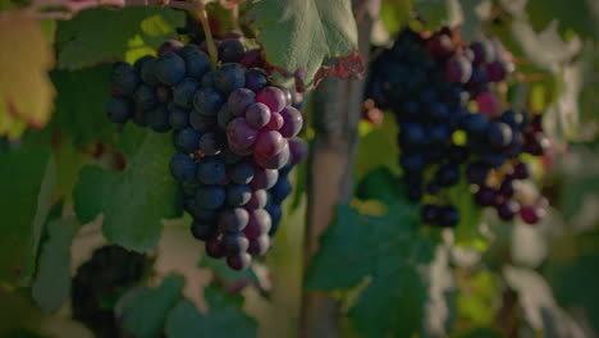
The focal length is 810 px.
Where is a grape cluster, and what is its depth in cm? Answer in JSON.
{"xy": [218, 138], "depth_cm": 38.0}
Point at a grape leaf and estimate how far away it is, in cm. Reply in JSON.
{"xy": [114, 35], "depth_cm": 41.8}
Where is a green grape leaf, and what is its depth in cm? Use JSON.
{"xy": [132, 191], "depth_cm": 41.4}
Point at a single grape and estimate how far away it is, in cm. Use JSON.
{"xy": [274, 159], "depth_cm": 37.0}
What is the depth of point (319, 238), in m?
0.533
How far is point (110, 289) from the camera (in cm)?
51.4
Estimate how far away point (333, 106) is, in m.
0.498
